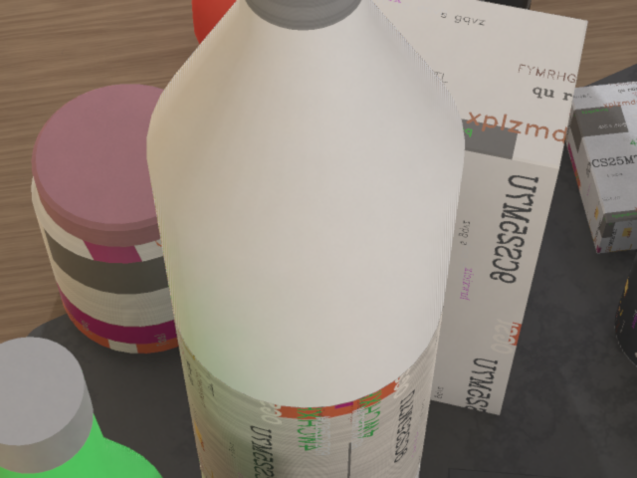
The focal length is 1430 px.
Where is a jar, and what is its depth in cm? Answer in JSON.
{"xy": [105, 218], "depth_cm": 54.0}
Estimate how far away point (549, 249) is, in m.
0.650
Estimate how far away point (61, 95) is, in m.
0.702
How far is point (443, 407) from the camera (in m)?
0.607
